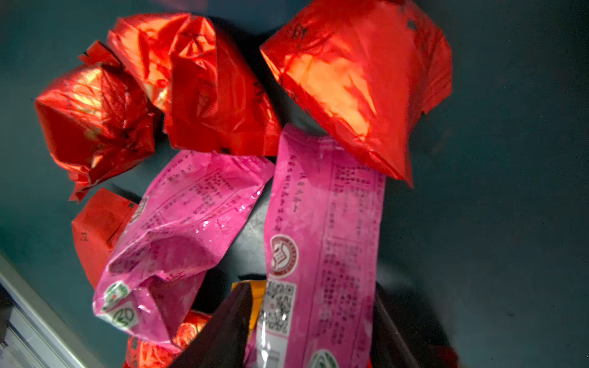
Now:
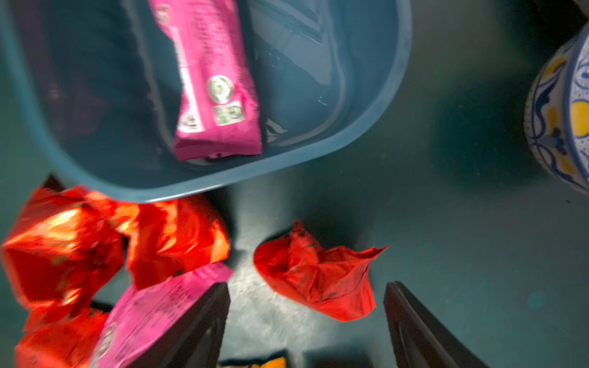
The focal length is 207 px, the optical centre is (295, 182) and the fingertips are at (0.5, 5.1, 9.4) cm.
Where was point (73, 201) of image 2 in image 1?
[96, 61]
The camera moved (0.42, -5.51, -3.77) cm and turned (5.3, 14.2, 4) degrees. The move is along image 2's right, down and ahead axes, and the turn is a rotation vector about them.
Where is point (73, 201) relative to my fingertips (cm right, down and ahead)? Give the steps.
In image 1: (96, 61)
Lens distortion: small
Corrected for the turn = (96, 61) rotated by (-5.3, -14.2, -4) degrees = (-30, 68)
Parallax in y = 68 - 201 = -133 px
Pixels from centre = 68 - 182 = -114 px
Depth = (focal length * move down - pixels from centre * move ahead) / parallax = (207 * (-5.51) - (-114) * (-3.77)) / (-133) = (-1140.57 - 429.78) / (-133) = -1570.35 / (-133) = 11.8 cm
Right of the camera = (x - centre x) * depth / focal length = (73 - 295) * 11.8 / 207 = -12.7 cm
Down from the camera = (y - centre y) * depth / focal length = (201 - 182) * 11.8 / 207 = 1.1 cm
From the fingertips = (right, down, depth) - fingertips = (-12.7, 1.1, 11.8) - (0.5, 5.1, 9.4) = (-13.2, -4.0, 2.4) cm
Between the fingers? no
